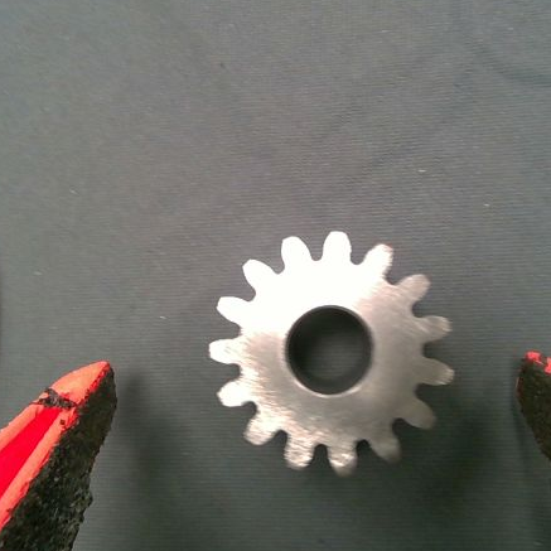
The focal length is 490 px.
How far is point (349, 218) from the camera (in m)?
0.11
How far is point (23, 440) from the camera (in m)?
0.07
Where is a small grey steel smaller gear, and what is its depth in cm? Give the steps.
Position in the image: (314, 419)
Opposite edges: (320, 259), (345, 473)
Apparent size = √((345 - 320)² + (473 - 259)²) = 215 px
Physical size ≈ 3.7 cm
Distance from the camera = focal length × physical size / apparent size = 490 × 3.7 / 215 = 8.4 cm
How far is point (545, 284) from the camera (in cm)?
10.5
